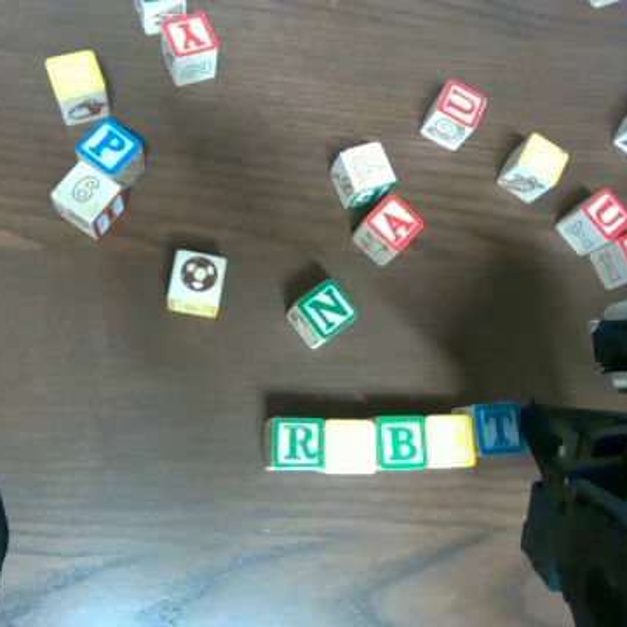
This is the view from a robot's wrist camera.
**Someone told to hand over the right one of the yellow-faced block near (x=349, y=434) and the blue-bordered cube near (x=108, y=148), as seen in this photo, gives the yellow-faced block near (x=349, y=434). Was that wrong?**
No.

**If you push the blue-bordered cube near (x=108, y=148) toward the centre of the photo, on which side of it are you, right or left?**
Left.

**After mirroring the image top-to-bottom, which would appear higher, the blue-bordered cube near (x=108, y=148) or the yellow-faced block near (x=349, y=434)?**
The yellow-faced block.

